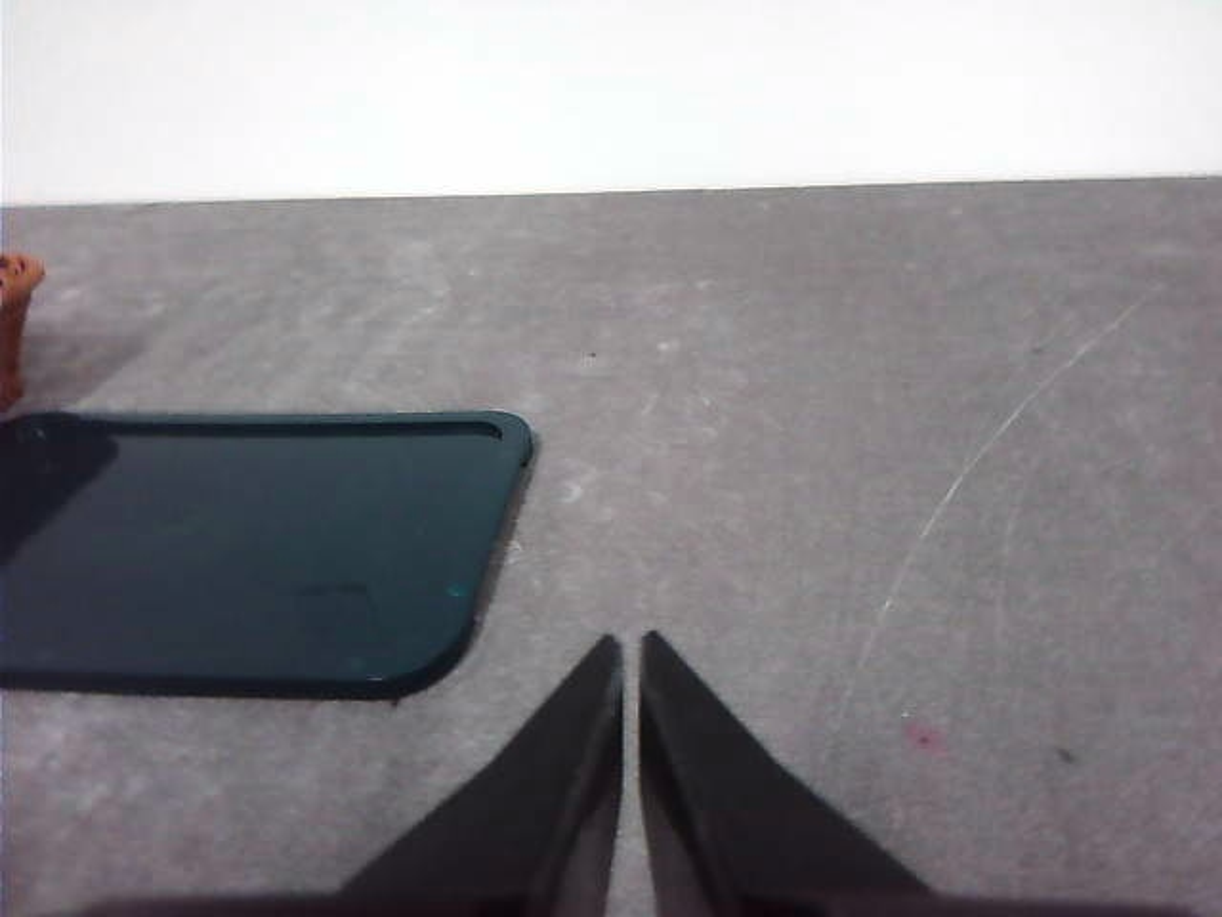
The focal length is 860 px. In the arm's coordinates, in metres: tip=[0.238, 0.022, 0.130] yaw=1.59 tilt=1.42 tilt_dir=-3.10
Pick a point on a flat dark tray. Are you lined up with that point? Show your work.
Flat dark tray: pixel (249, 554)
Going straight down, the gripper lands: below the image
Offset right in the image ≈ -0.157 m
Offset up in the image ≈ 0.175 m
Image right, in the arm's axes = (cos(yaw), sin(yaw)) = (cos(1.59), sin(1.59)) = (-0.019, 1.000)
Image up, in the arm's axes = (-sin(yaw), cos(yaw)) = (-1.000, -0.019)
Move = offset right · image right + offset up · image up = -0.157 · (-0.019, 1.000) + 0.175 · (-1.000, -0.019) = (-0.172, -0.160) m
Goal = tip + move = (0.238, 0.022) + (-0.172, -0.160) = (0.066, -0.138) m
Distance to move = √((-0.172)² + (-0.160)²) = 0.235 m
Lined up (within 0.02 m)? 0.235 ≥ 0.02, so no
